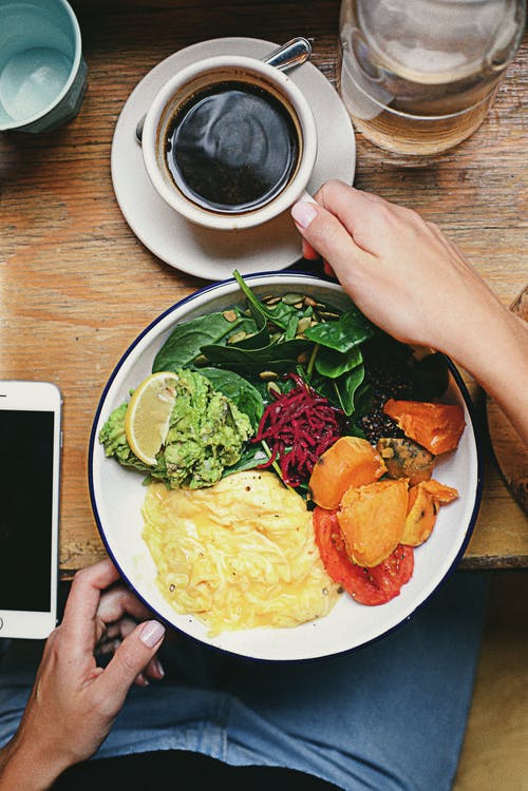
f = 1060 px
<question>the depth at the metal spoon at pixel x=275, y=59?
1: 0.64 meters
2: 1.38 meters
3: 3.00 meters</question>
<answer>1</answer>
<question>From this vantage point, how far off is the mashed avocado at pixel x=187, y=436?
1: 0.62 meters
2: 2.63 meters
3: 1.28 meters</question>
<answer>1</answer>
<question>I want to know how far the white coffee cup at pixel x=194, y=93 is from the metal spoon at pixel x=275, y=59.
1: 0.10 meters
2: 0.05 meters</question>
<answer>2</answer>
